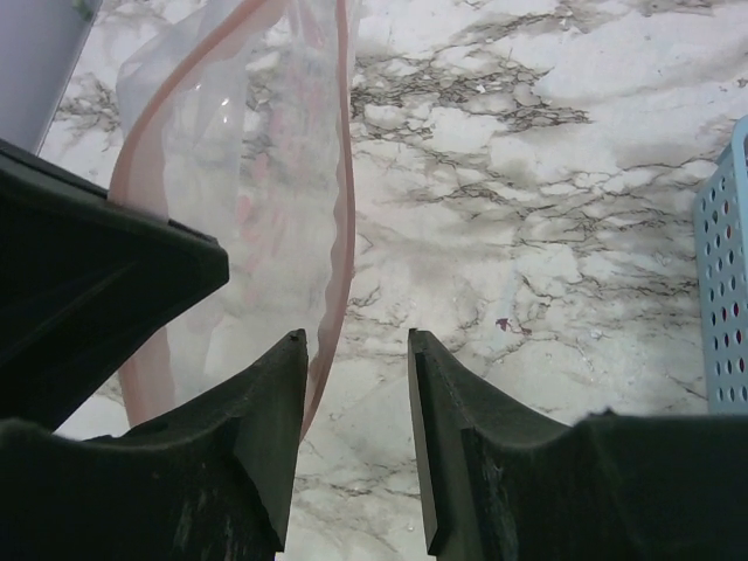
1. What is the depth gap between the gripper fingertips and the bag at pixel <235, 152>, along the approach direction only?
285 millimetres.
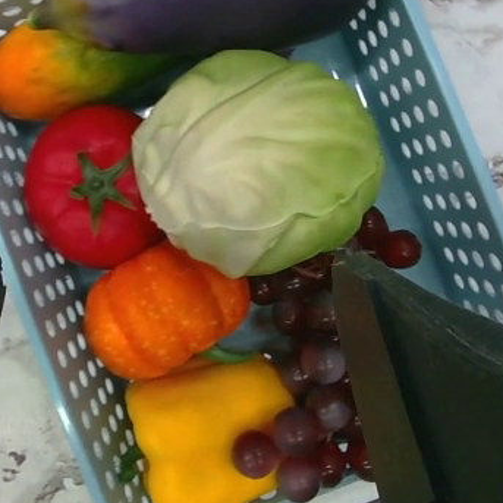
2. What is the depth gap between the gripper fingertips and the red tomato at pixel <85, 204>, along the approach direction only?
87 millimetres.
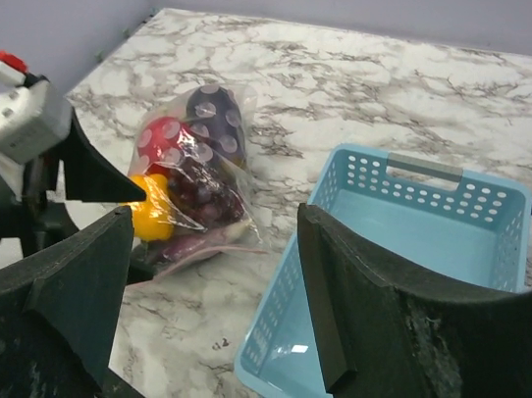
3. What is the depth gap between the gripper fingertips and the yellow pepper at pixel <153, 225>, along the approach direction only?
157 millimetres.
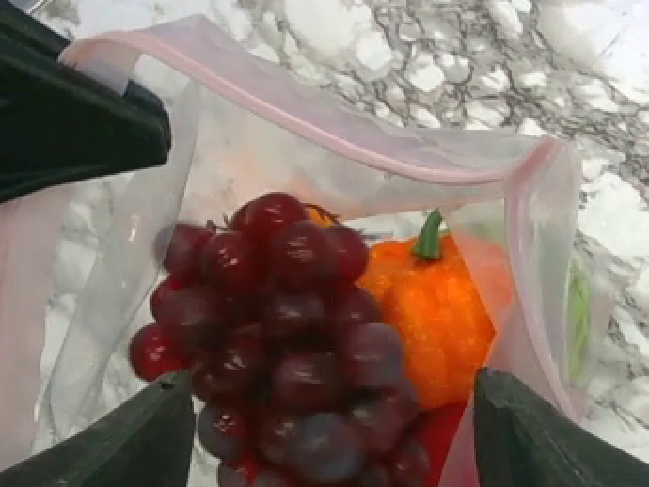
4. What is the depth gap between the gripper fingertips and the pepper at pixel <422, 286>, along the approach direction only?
92 millimetres.
